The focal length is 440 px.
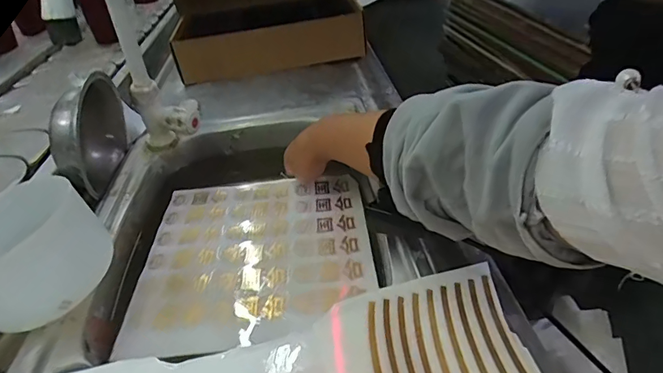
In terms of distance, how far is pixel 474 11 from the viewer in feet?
6.857

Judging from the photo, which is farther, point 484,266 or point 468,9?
point 468,9

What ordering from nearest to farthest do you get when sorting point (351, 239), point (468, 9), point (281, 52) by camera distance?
1. point (351, 239)
2. point (281, 52)
3. point (468, 9)

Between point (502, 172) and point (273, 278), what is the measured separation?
0.290 metres

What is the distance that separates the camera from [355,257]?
0.489 meters

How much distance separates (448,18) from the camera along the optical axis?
2.342 m

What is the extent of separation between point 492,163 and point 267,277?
0.956 ft

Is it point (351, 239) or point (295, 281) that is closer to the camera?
point (295, 281)

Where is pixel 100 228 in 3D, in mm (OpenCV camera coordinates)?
(-221, 40, 419)

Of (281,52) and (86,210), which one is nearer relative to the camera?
(86,210)

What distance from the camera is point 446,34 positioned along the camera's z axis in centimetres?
234.3

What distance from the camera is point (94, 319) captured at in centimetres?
41.1

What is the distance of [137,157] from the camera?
622 mm

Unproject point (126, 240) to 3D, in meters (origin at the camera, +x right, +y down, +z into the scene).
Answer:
(-0.241, 0.064, 0.515)

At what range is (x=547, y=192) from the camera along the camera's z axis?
0.237m

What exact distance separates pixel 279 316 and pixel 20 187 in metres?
0.256

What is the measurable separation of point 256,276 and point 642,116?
0.375 metres

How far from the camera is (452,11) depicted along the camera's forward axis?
2.339 meters

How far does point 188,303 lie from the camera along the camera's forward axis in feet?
1.466

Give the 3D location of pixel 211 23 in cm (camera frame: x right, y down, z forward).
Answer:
(-28.5, -38.9, 104.2)

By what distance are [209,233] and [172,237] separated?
0.045 meters

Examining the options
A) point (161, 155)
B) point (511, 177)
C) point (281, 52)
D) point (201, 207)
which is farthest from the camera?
point (281, 52)

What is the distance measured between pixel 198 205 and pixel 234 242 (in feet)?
0.330
